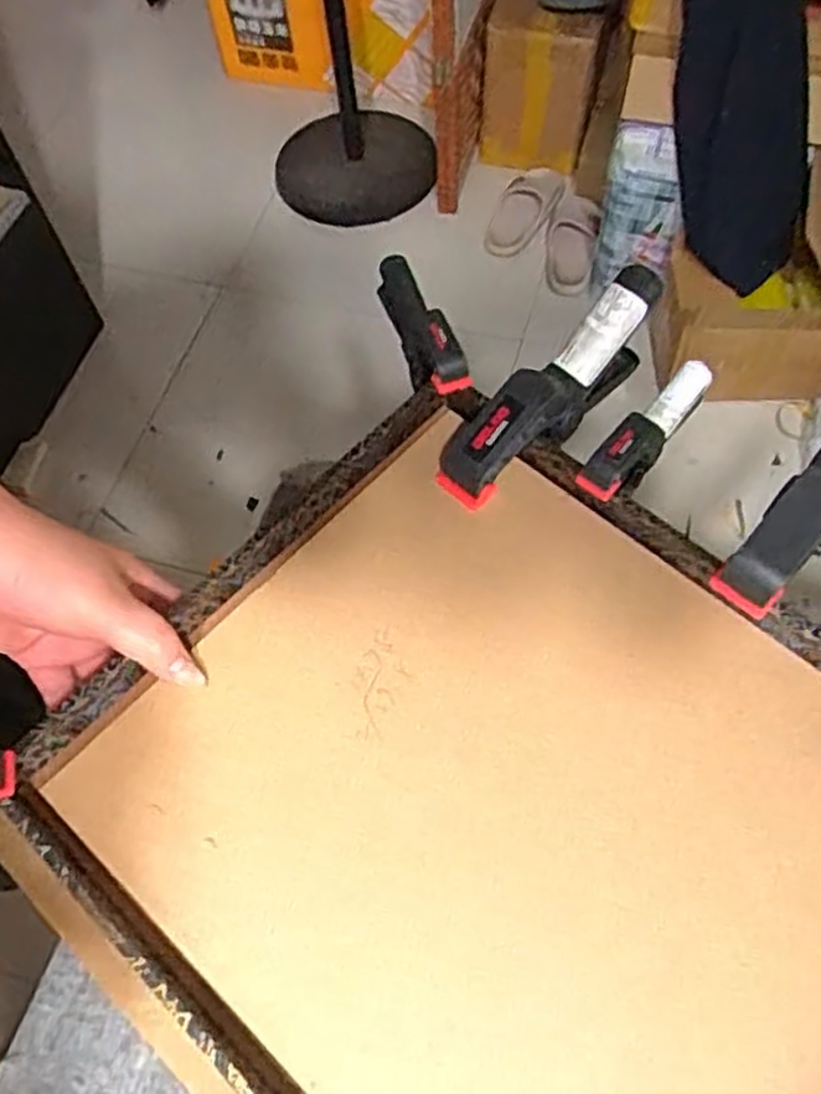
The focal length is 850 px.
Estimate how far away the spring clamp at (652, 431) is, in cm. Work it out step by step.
Edges: (701, 362), (593, 497)
True size ≈ 9.5 cm
Apparent size = √((701 − 593)² + (497 − 362)²) = 173 px
Distance = focal length × true size / apparent size = 850 × 9.5 / 173 = 46.7 cm
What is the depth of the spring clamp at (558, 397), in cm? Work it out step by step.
Edges: (443, 489), (660, 276)
True size ≈ 17.3 cm
Apparent size = √((660 − 443)² + (489 − 276)²) = 304 px
Distance = focal length × true size / apparent size = 850 × 17.3 / 304 = 48.4 cm
